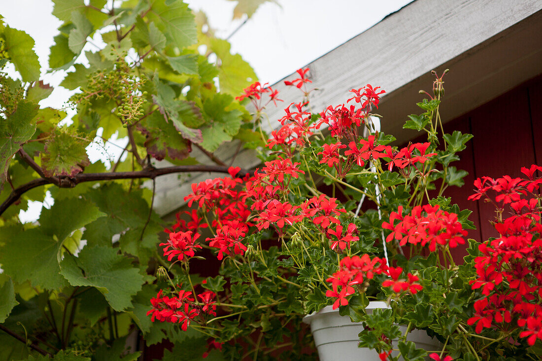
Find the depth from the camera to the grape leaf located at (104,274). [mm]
Estimated at 1114 millimetres.
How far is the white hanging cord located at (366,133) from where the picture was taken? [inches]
It's about 43.3 inches away.
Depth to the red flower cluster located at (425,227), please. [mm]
It's roughly 780 millimetres from the lens.
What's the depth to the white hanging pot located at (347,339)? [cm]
I'd estimate 89.6 centimetres.
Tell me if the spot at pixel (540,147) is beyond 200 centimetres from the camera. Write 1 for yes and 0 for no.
0
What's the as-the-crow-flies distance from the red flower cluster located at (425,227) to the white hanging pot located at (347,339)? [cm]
That's roughly 22.2 centimetres.
